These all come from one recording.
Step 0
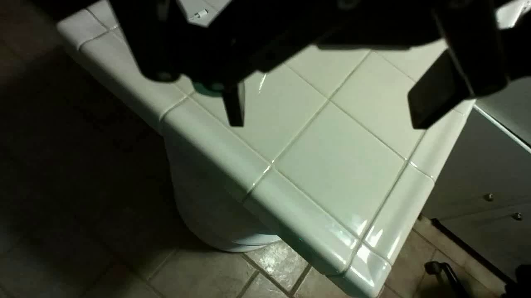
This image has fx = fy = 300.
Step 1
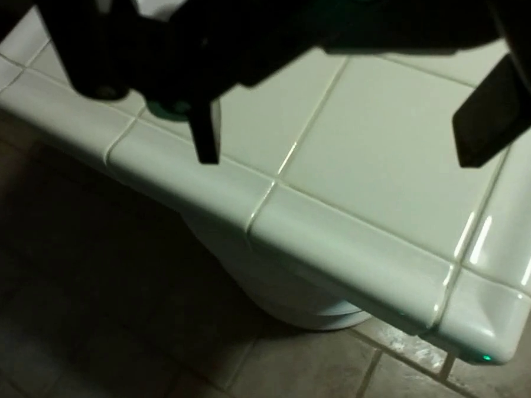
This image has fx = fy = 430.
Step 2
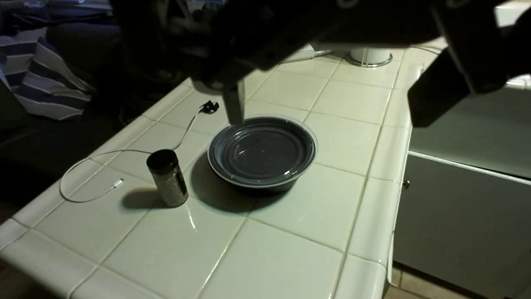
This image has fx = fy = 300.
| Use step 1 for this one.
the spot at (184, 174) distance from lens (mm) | 339 |
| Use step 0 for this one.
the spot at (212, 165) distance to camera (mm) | 303 |
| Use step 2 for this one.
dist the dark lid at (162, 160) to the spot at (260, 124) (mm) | 179 |
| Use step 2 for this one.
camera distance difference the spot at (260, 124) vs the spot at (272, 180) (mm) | 95 |
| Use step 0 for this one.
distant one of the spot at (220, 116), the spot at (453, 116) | spot at (453, 116) |
